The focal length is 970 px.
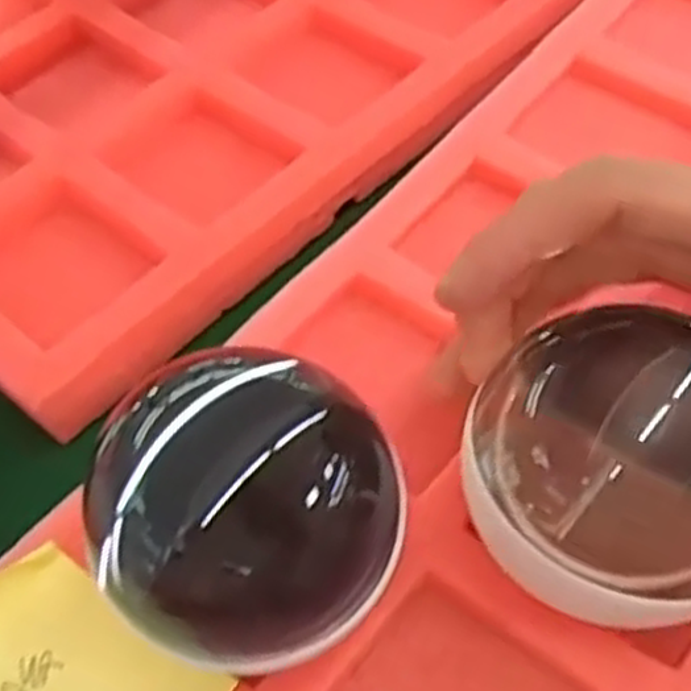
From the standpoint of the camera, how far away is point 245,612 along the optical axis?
21.5cm

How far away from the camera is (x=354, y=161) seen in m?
0.363

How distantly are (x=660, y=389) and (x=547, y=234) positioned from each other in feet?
0.146

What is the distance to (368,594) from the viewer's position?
228 millimetres

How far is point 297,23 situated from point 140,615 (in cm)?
27.9

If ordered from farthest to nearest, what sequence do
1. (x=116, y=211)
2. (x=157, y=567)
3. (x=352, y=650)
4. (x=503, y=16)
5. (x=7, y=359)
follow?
(x=503, y=16)
(x=116, y=211)
(x=7, y=359)
(x=352, y=650)
(x=157, y=567)

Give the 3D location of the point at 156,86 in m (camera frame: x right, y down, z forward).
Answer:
(-0.077, -0.105, 0.389)

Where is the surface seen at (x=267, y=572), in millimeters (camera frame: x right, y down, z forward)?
(-18, 52, 218)

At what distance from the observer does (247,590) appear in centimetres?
21.6

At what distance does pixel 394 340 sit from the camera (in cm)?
31.6

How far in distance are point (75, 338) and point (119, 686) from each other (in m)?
0.118

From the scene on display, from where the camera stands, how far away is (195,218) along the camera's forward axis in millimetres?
341

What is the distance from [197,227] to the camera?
0.338m

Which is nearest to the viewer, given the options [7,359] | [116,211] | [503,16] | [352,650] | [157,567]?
[157,567]

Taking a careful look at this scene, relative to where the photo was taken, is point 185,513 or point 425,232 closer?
point 185,513

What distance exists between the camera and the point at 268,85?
0.387 meters

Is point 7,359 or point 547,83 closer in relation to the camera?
point 7,359

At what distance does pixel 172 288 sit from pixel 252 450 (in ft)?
0.391

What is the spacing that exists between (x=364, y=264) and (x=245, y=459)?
0.387 ft

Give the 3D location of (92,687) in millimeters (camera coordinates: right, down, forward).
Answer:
(-64, 87, 242)

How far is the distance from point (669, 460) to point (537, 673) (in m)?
0.068

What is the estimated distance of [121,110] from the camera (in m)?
0.385

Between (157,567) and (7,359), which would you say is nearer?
(157,567)
